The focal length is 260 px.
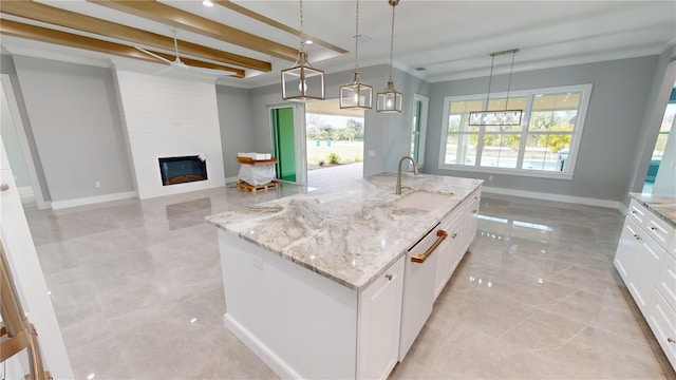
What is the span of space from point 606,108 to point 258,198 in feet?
22.5

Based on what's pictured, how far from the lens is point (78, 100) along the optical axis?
4746 mm

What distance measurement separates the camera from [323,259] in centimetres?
119

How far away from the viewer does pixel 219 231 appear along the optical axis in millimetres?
1726

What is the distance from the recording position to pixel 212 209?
4738mm

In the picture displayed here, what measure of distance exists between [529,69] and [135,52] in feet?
24.4

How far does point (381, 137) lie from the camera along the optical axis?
4.92 meters

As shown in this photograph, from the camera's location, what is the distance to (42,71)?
4.36 metres

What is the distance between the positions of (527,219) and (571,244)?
100 cm

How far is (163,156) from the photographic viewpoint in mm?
5609

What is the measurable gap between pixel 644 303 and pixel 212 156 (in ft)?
24.0

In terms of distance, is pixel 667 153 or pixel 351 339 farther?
pixel 667 153

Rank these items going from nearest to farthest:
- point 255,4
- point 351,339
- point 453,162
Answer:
point 351,339, point 255,4, point 453,162

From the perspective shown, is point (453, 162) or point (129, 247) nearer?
point (129, 247)

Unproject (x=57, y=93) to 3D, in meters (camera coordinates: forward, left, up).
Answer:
(4.53, 4.95, 1.71)

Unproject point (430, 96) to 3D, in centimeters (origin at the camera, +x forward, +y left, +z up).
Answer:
(648, -233, 236)

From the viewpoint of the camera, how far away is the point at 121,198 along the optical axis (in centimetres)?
544

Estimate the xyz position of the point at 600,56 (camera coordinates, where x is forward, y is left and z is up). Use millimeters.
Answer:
(4504, -4608, 2346)

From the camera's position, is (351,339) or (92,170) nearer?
(351,339)

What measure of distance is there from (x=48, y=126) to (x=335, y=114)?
27.5 ft

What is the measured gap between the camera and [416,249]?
1.43 meters

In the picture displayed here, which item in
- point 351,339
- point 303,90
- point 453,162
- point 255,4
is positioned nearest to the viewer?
point 351,339

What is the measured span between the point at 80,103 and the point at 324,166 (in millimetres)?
7694
